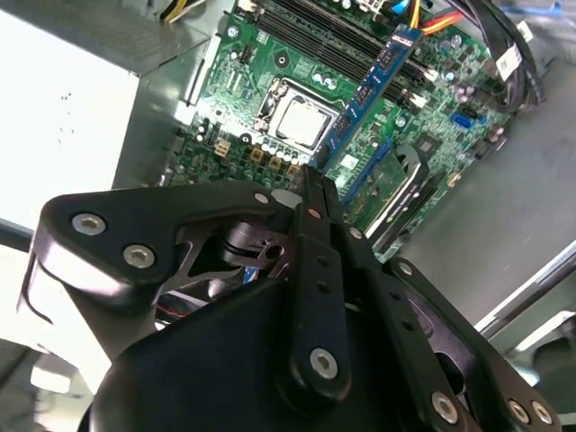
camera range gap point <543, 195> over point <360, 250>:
12.0 cm
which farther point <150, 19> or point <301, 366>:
point <150, 19>
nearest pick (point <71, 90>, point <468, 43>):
point <71, 90>
